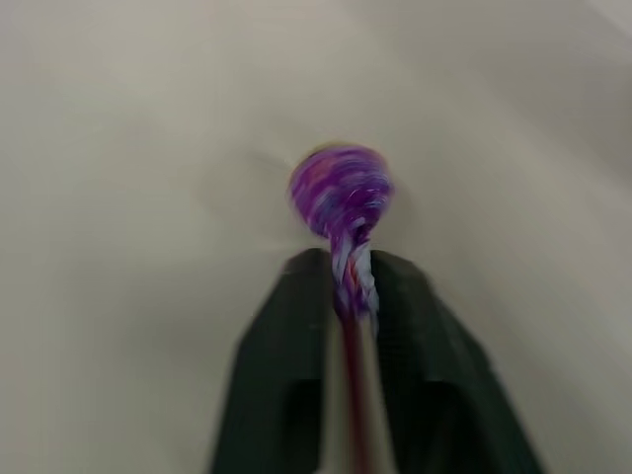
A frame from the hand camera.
(1) Find the depth of the spot at <328, 233>. Report lengths in m.
Solution: 0.097 m
(2) Estimate depth: the spot at <382, 327>. Report lengths in m.
Solution: 0.077 m
(3) Say the depth of the spot at <218, 210>. Report lengths in m.
Solution: 0.104 m
(4) Between the spot at <382, 327> and the spot at <335, 333>, how far is it, in m?
Solution: 0.013 m
(5) how far the spot at <321, 190> from the spot at <191, 238>
Report lengths in m.
Solution: 0.036 m
